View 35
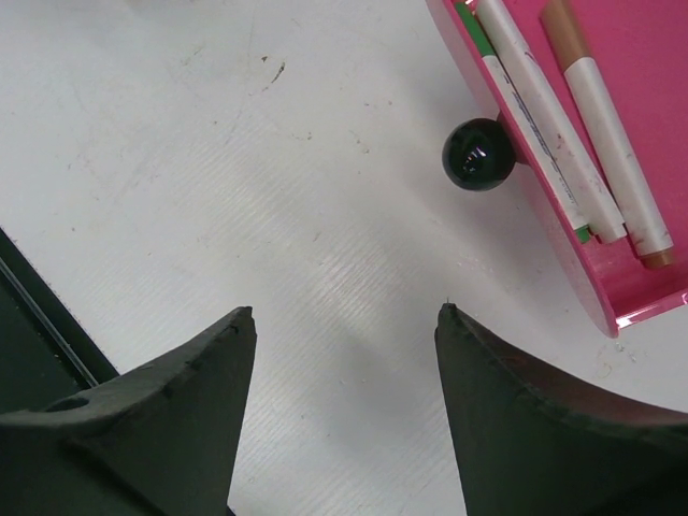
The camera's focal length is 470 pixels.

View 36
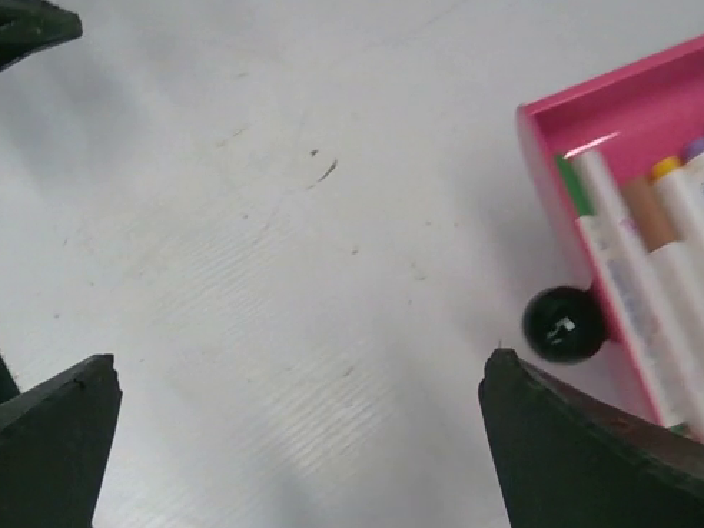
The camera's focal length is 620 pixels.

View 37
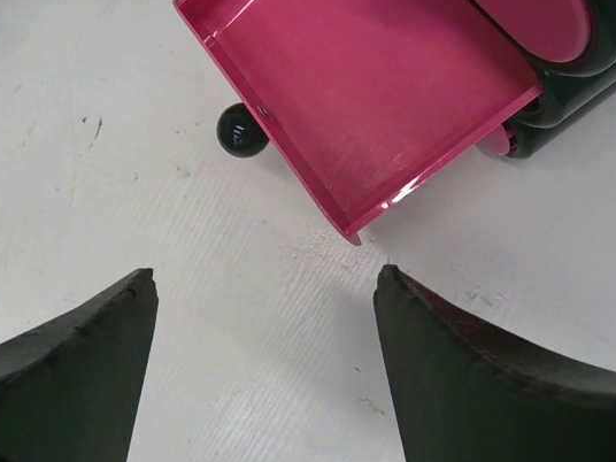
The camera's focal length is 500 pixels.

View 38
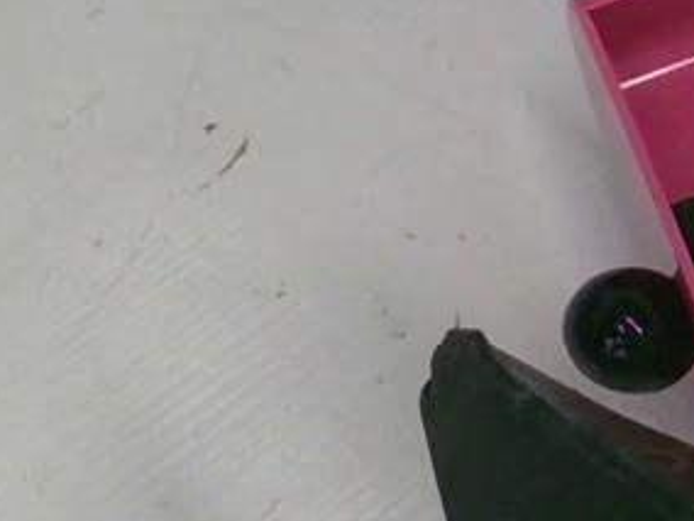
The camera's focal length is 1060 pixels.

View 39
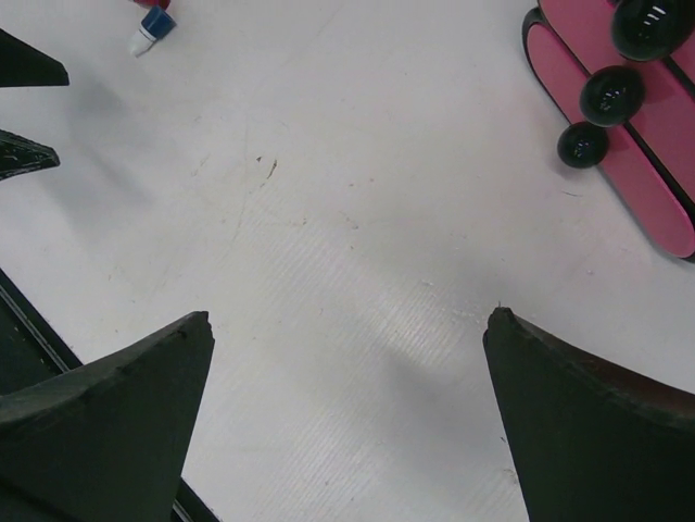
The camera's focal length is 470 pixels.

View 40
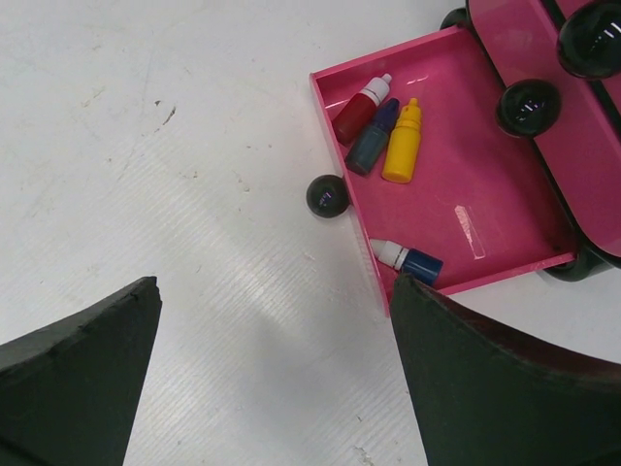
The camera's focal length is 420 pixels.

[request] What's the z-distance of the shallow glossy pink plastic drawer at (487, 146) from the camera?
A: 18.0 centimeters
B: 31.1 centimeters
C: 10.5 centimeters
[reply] B
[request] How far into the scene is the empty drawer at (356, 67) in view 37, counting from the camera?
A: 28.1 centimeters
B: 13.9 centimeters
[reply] A
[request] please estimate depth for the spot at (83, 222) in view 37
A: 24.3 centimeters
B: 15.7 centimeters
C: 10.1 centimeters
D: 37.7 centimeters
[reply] D
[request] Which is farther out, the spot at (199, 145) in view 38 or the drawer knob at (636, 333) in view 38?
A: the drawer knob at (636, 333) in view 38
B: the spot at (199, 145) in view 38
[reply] B
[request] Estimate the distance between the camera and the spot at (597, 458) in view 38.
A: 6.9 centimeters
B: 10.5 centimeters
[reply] B
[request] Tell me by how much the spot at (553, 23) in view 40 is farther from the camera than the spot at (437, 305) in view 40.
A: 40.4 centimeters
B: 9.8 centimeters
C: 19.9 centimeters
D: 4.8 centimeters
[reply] B
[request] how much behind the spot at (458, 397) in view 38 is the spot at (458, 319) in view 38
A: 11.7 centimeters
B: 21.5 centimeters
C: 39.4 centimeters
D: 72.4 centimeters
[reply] B
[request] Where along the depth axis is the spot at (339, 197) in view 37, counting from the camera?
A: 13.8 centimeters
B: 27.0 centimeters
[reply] B
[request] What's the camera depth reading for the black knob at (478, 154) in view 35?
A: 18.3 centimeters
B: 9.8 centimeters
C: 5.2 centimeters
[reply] A
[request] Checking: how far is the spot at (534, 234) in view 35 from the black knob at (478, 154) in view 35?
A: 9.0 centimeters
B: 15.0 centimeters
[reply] B
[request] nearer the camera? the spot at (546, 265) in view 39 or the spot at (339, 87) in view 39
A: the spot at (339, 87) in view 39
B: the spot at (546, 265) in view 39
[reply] B
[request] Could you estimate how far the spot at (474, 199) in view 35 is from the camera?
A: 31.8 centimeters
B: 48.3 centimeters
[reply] A
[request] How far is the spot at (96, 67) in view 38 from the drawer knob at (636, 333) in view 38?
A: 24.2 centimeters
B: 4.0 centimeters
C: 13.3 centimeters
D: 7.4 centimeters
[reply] A
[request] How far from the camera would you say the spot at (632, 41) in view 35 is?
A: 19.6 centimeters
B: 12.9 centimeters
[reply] A
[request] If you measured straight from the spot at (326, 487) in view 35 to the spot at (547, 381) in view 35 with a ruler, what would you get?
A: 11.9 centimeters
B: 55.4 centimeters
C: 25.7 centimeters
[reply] C
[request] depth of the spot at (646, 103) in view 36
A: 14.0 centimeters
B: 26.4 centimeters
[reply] B
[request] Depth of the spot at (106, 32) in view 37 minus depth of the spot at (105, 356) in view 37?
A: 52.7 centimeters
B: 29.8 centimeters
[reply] B
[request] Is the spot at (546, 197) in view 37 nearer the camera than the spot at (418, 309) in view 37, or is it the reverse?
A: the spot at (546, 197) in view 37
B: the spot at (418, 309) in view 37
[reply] B
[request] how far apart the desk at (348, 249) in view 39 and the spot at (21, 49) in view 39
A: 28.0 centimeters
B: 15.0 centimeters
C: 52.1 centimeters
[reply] A
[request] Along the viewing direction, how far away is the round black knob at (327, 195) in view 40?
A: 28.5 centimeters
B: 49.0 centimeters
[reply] A
